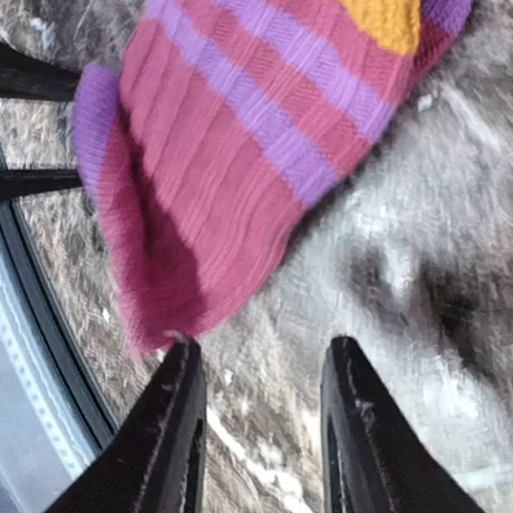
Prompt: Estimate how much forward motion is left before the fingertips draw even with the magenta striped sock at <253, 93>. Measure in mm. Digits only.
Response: 47

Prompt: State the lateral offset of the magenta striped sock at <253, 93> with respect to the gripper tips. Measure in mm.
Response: left: 4

